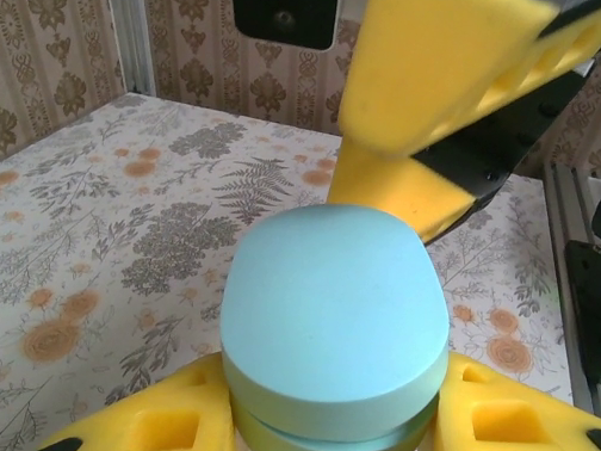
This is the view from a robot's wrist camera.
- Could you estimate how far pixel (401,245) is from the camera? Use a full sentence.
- The picture puts pixel (401,245) at a depth of 3.5 inches.
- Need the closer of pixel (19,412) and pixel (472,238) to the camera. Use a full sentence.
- Of pixel (19,412) and pixel (472,238), nearest the camera position is pixel (19,412).
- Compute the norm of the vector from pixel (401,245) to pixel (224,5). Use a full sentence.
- The direct distance between pixel (401,245) and pixel (224,5) works out to 30.2 inches.
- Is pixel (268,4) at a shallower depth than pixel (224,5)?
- yep
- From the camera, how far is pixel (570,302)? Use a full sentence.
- Measured from the camera, pixel (570,302) is 18.4 inches away.
